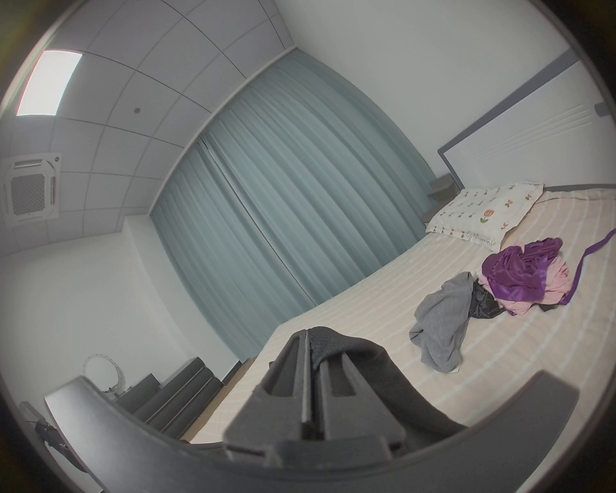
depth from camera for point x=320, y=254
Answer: 158.7 cm
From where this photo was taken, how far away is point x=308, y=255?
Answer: 161.7 cm
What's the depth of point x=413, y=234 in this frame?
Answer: 136.2 cm
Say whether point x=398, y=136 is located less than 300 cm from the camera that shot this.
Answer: yep
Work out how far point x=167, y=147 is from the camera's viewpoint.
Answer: 151.9 cm
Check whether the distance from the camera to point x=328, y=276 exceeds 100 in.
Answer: nope
